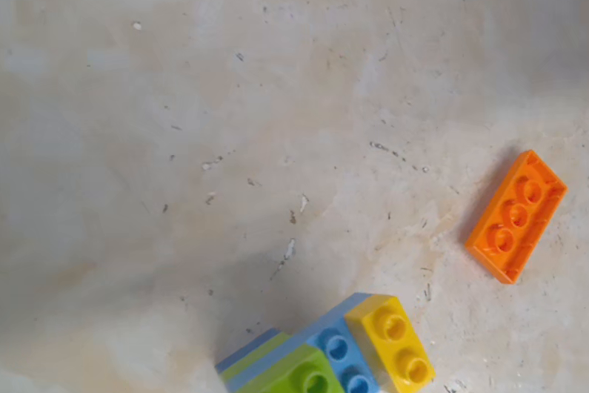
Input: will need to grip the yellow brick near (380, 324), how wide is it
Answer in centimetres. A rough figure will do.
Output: My estimate is 2 cm.
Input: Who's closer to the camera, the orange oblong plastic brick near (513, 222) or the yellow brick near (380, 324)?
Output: The yellow brick is closest.
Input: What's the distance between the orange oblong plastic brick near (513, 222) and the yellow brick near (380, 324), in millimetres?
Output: Somewhere around 138 mm.
